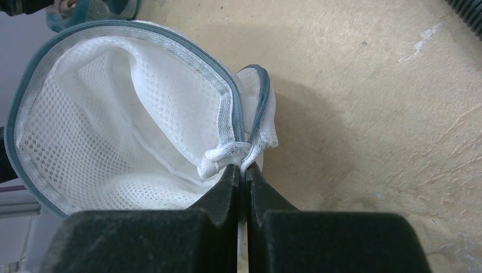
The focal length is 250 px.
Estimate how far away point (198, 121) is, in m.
0.148
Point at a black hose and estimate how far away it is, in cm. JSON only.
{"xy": [470, 13], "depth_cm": 12.7}
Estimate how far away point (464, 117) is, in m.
0.136
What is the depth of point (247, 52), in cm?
24.4
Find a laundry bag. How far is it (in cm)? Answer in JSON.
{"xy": [136, 116], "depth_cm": 17.8}
